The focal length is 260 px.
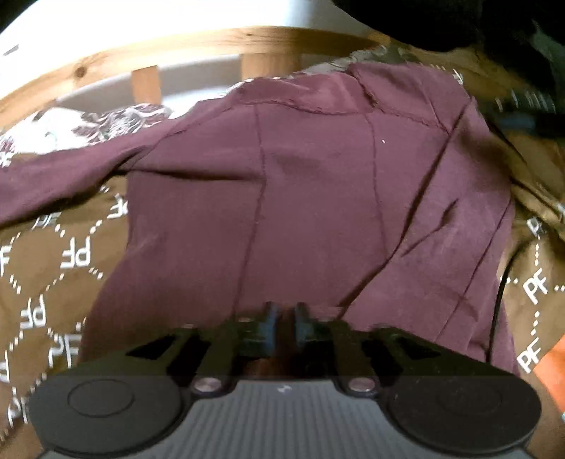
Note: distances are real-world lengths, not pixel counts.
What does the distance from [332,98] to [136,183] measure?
24.5 centimetres

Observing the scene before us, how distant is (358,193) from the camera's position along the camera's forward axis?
25.2 centimetres

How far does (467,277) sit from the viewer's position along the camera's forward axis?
0.613 feet

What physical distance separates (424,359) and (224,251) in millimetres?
171

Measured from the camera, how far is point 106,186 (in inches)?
8.71

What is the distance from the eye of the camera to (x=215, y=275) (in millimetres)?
196

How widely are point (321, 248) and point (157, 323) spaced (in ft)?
0.468

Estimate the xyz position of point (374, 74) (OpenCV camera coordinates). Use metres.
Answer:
(0.124, -0.237, 0.294)

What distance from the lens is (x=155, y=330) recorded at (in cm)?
15.8

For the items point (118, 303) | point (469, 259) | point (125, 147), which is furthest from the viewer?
point (125, 147)

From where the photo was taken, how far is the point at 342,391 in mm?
57

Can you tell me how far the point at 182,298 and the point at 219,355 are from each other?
0.119 meters

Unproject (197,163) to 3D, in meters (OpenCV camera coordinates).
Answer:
(-0.085, -0.078, 0.234)

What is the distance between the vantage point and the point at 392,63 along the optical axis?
0.338m

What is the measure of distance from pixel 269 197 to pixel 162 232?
101 mm

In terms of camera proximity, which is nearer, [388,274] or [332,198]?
[388,274]

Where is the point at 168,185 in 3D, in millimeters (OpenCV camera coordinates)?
(-112, -56, 230)

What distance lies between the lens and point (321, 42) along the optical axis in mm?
393

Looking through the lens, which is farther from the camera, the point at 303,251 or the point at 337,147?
the point at 337,147

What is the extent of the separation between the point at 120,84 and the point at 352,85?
0.359 metres

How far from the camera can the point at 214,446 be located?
38mm

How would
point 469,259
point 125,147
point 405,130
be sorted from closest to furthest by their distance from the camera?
point 469,259
point 125,147
point 405,130

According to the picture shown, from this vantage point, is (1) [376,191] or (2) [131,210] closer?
(2) [131,210]
